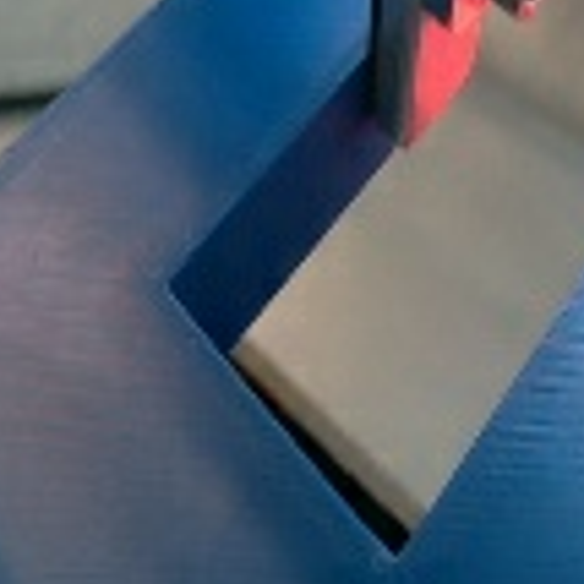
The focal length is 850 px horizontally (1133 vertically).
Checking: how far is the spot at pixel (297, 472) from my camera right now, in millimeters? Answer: 148mm
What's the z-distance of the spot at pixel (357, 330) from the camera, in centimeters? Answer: 29.9cm
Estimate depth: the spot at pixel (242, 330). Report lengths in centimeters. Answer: 19.9cm
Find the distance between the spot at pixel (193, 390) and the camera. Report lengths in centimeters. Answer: 15.4cm
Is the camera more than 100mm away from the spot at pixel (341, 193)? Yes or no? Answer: yes
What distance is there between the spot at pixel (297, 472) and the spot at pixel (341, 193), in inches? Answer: 2.8in
